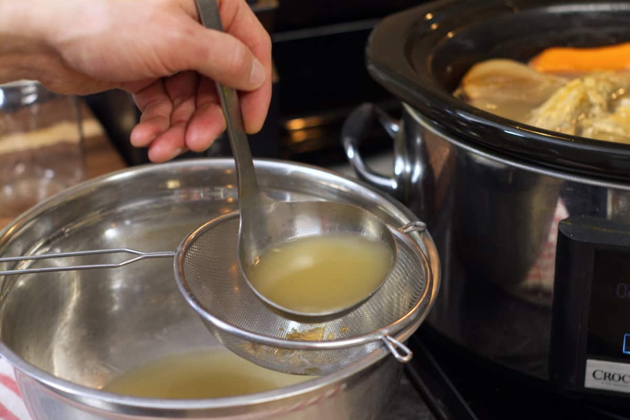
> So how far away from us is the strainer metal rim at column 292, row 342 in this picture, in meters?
0.518 m
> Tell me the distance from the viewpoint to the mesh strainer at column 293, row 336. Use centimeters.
59.7 cm
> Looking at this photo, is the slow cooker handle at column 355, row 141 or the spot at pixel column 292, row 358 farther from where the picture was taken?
The slow cooker handle at column 355, row 141
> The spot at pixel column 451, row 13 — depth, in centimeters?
75.9 cm
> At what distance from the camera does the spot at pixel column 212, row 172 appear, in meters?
0.673 m
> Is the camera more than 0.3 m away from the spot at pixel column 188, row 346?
Yes
